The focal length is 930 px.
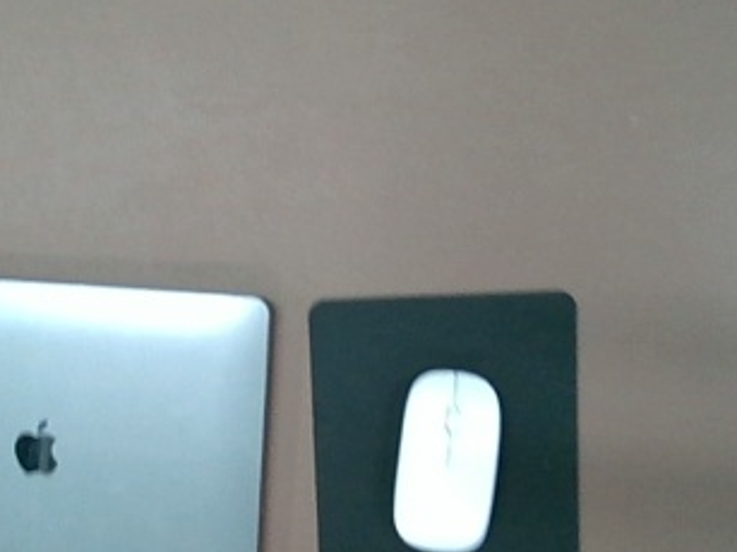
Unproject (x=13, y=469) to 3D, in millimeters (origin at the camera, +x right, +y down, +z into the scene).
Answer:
(-237, 129, 596)

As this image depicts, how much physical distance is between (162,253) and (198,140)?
75 mm

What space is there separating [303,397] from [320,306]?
2.35 inches

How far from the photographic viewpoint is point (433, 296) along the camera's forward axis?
23.01 inches

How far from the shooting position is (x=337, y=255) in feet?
1.925

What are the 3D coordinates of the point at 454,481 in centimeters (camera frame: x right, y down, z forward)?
(5.2, 12.6, 57.0)

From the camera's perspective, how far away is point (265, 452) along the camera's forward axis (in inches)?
23.40

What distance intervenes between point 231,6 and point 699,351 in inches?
14.01

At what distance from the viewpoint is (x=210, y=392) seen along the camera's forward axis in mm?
585

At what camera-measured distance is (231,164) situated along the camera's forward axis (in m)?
0.588

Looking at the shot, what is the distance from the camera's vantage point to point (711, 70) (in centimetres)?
57.0

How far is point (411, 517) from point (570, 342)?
0.145 meters

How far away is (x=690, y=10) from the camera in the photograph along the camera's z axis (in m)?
0.569

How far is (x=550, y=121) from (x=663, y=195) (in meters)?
0.080

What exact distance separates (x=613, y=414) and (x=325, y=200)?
221 millimetres

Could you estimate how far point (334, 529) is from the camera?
59.5cm

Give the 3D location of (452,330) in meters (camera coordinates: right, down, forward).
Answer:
(0.051, 0.034, 0.585)

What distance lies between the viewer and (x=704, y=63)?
0.570 meters
